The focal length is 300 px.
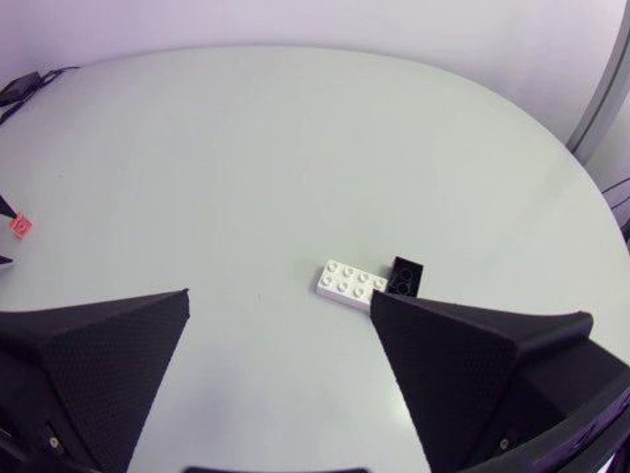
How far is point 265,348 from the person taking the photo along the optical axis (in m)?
0.26

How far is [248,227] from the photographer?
331 mm

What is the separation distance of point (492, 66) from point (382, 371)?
74.3 cm

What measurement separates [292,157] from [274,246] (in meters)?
0.14

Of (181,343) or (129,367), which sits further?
(181,343)

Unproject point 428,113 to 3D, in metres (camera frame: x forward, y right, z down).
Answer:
(0.473, 0.206, -0.213)

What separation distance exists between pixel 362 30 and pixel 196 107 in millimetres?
424

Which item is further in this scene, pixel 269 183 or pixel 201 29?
pixel 201 29

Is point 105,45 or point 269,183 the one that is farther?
point 105,45

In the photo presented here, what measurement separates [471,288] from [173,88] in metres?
0.61

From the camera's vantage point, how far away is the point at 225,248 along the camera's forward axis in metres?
0.32

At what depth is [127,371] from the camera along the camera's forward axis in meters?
0.06

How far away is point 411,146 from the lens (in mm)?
419

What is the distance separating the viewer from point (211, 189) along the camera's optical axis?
36.0 centimetres

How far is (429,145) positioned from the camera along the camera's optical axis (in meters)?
0.42

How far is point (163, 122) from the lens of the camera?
43.9 centimetres

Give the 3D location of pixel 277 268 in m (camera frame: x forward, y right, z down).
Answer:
(0.306, -0.038, 0.033)

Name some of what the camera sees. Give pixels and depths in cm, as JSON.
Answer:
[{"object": "long white studded brick", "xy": [351, 281], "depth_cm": 28.1}, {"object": "small black brick", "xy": [406, 275], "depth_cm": 28.5}]
